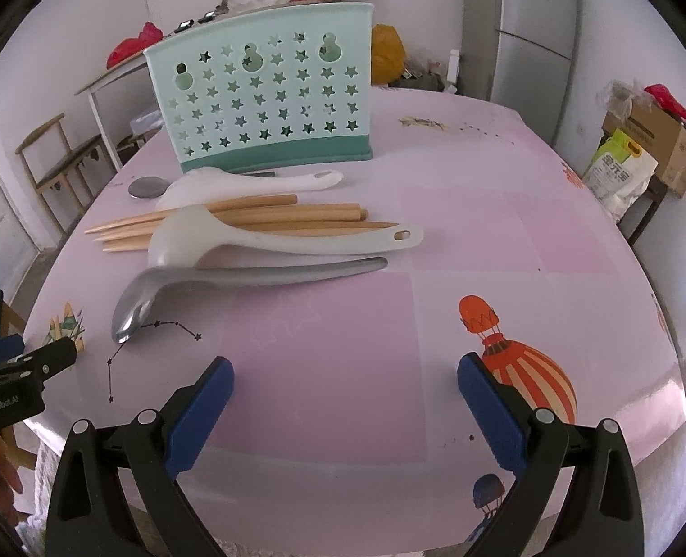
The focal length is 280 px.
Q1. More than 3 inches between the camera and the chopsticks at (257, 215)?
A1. yes

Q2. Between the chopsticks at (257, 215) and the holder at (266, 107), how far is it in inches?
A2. distance from the holder at (266, 107) to the chopsticks at (257, 215) is roughly 3.9 inches

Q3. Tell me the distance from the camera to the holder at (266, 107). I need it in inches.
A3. In camera coordinates, the holder at (266, 107) has a depth of 7.4 inches.

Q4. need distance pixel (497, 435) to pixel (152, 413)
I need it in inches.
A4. distance from pixel (497, 435) to pixel (152, 413) is roughly 4.2 inches

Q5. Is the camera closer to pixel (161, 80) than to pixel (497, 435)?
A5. no

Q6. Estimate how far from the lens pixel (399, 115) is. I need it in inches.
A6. Relative to the camera, pixel (399, 115) sits at a depth of 12.6 inches.

